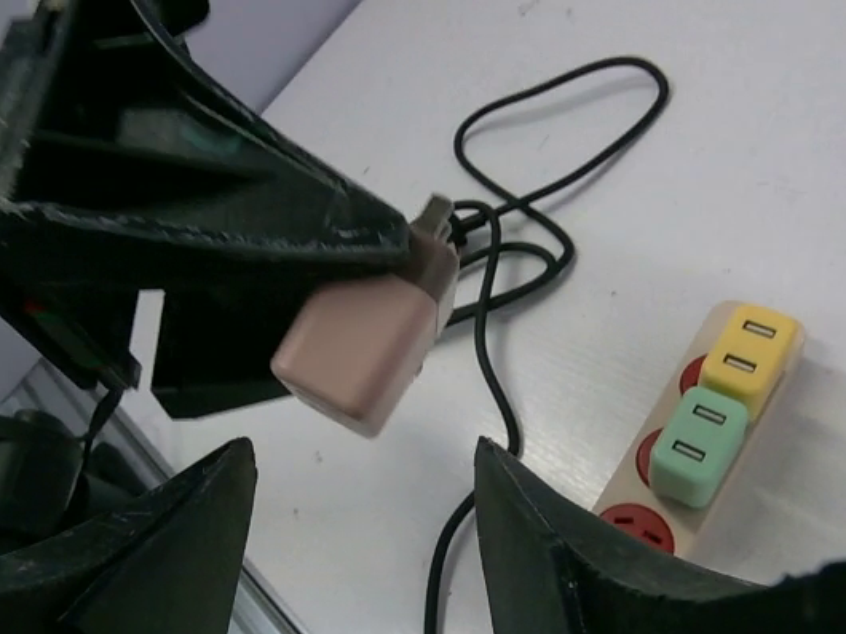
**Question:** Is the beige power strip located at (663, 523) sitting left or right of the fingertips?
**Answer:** For the beige power strip located at (663, 523), it's right.

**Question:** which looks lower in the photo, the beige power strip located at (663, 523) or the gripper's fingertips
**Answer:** In the photo, the beige power strip located at (663, 523) appears lower than the gripper's fingertips.

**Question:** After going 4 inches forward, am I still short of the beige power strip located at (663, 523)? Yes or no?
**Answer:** no

